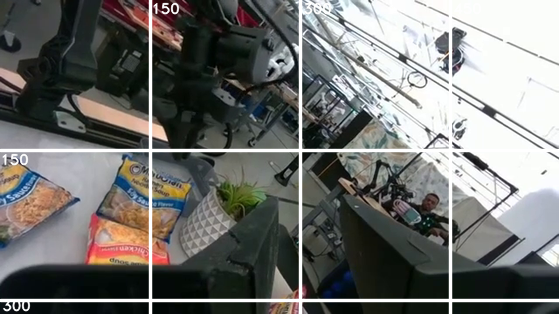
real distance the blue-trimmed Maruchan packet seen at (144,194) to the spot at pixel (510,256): 4.505m
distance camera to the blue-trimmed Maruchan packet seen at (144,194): 0.475m
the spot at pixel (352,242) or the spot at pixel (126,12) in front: the spot at pixel (352,242)
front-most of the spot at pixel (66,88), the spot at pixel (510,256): the spot at pixel (66,88)
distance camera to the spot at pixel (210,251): 0.063m
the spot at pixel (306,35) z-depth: 5.329m
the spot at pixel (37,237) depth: 0.377m
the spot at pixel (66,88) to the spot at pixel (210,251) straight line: 0.596m
